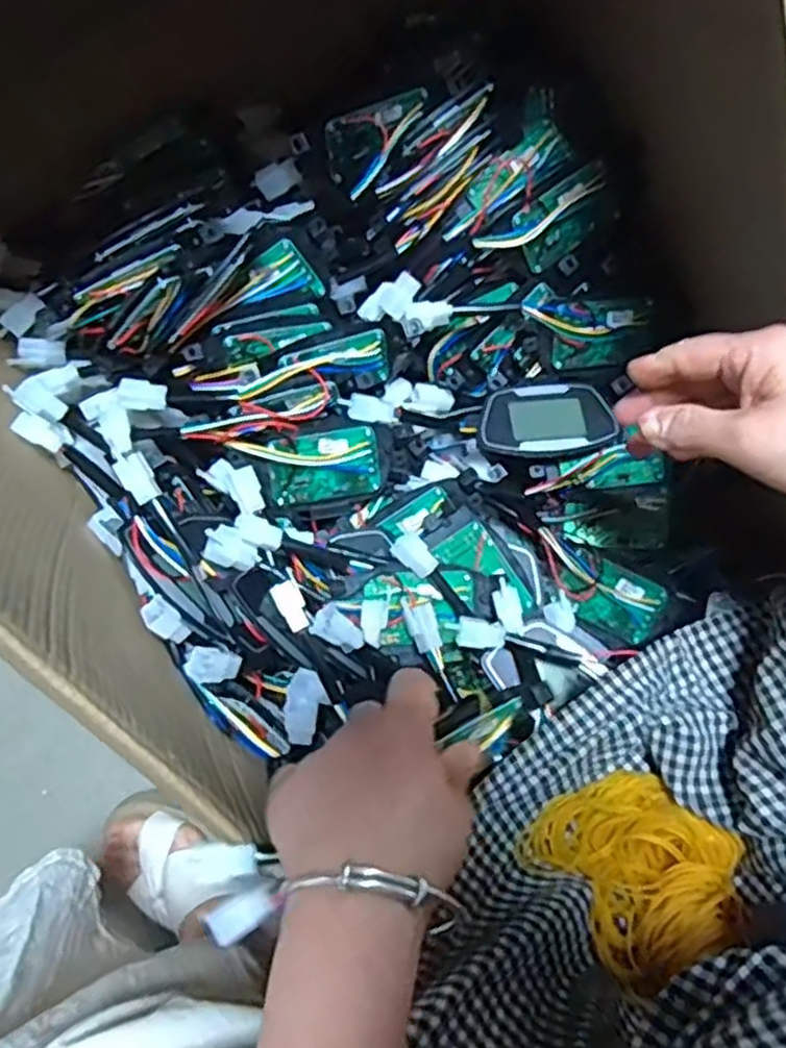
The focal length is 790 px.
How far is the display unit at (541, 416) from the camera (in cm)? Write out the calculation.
Opposite edges: (479, 430), (619, 422)
Actual size ≈ 10.4 cm
Size in the image = √((619 − 479)² + (430 − 422)²) = 140 px
Distance from the camera = focal length × actual size / size in the image = 790 × 10.4 / 140 = 58.7 cm
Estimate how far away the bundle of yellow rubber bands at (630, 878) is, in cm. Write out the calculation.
Opposite edges: (583, 786), (716, 954)
Actual size ≈ 13.0 cm
Size in the image = √((716 − 583)² + (954 − 786)²) = 214 px
Distance from the camera = focal length × actual size / size in the image = 790 × 13.0 / 214 = 48.0 cm
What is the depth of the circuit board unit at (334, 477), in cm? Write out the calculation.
Opposite edges: (259, 478), (384, 458)
Actual size ≈ 8.9 cm
Size in the image = √((384 − 259)² + (478 − 458)²) = 127 px
Distance from the camera = focal length × actual size / size in the image = 790 × 8.9 / 127 = 55.4 cm
